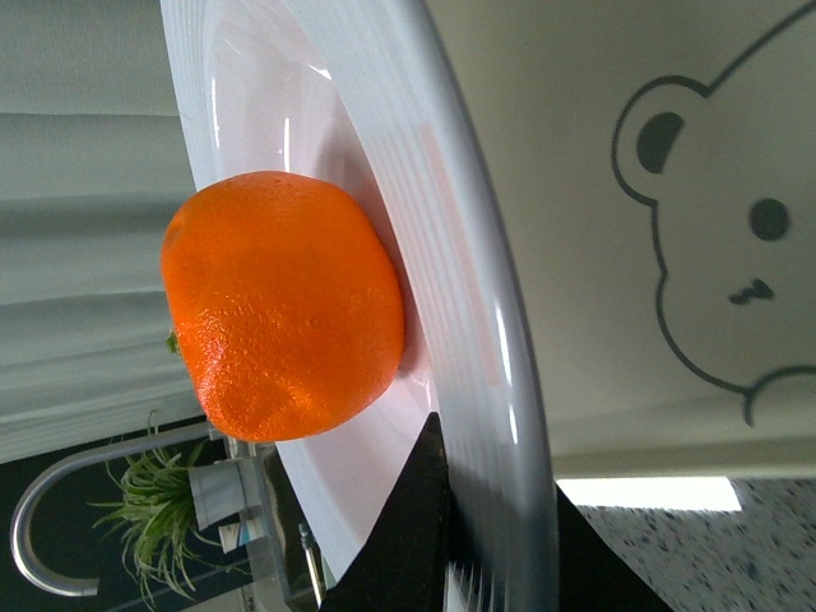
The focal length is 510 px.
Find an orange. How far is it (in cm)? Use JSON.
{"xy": [287, 315], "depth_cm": 11.6}
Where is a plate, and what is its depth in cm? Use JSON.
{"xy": [319, 115], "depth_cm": 14.6}
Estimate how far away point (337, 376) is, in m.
0.12
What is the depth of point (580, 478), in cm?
19.5
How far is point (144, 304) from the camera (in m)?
0.69
